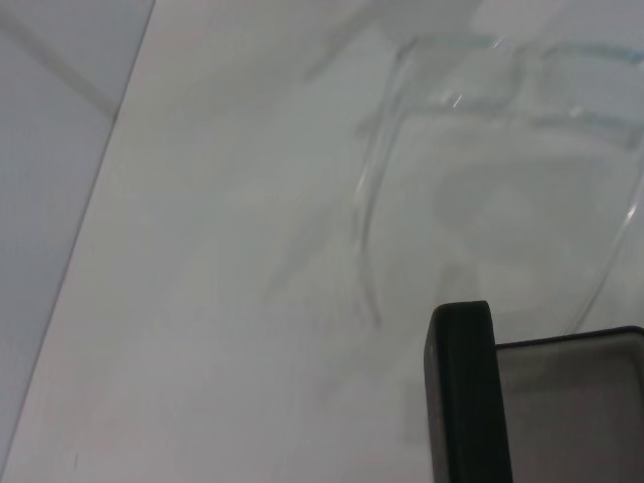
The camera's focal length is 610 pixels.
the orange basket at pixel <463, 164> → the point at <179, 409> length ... not found
